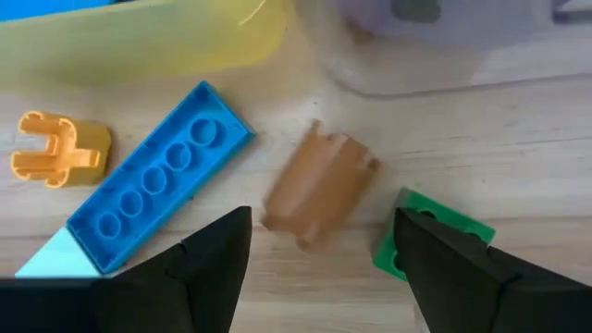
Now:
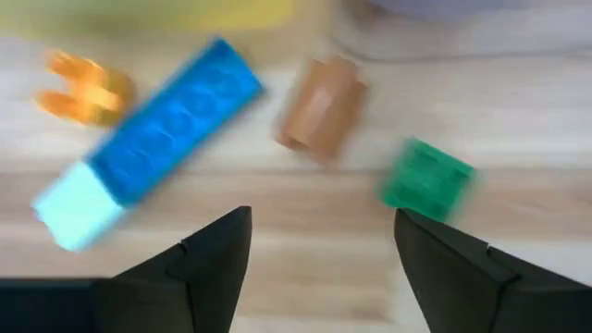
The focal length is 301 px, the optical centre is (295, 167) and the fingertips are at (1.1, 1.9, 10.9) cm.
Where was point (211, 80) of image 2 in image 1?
[195, 129]
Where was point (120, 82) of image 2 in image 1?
[100, 137]
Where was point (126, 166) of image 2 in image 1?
[106, 228]
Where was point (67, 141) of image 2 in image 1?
[46, 204]
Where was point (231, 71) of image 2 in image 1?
[217, 118]
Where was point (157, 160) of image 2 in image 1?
[139, 220]
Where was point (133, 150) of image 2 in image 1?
[113, 210]
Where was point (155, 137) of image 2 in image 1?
[137, 194]
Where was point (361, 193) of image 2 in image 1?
[360, 251]
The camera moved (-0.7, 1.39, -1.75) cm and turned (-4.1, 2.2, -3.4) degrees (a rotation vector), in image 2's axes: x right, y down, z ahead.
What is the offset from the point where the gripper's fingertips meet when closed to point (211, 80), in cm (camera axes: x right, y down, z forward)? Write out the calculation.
Match in image 1: (195, 129)
Lens distortion: small
With the camera's turn undone = (195, 129) rotated by (4.1, -2.2, 3.4) degrees = (184, 100)
Disparity in x = 184 - 211 = -27 px
Pixels from centre = 184 - 295 = -111 px
Depth = (focal length * move right - pixels from centre * move ahead) / disparity = (301 * (-0.7) - (-111) * (-1.75)) / (-27) = (-210.7 - 194.25) / (-27) = -404.95 / (-27) = 15.0 cm
Right of the camera = (x - centre x) * depth / focal length = (211 - 295) * 15.0 / 301 = -4.2 cm
Down from the camera = (y - centre y) * depth / focal length = (80 - 167) * 15.0 / 301 = -4.3 cm
Offset = (right, down, depth) - fingertips = (-4.2, -4.3, 15.0) - (1.1, 1.9, 10.9) = (-5.3, -6.2, 4.1) cm
If I closed now, would that point be between the fingertips? no
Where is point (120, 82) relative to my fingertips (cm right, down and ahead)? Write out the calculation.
Match in image 1: (100, 137)
Lens distortion: small
With the camera's turn undone = (100, 137) rotated by (4.1, -2.2, 3.4) degrees = (84, 102)
Disparity in x = 84 - 120 = -36 px
Pixels from centre = 84 - 295 = -211 px
Depth = (focal length * move right - pixels from centre * move ahead) / disparity = (301 * (-0.7) - (-211) * (-1.75)) / (-36) = (-210.7 - 369.25) / (-36) = -579.95 / (-36) = 16.1 cm
Right of the camera = (x - centre x) * depth / focal length = (120 - 295) * 16.1 / 301 = -9.4 cm
Down from the camera = (y - centre y) * depth / focal length = (82 - 167) * 16.1 / 301 = -4.5 cm
Offset = (right, down, depth) - fingertips = (-9.4, -4.5, 16.1) - (1.1, 1.9, 10.9) = (-10.5, -6.4, 5.2) cm
If I closed now, would that point be between the fingertips? no
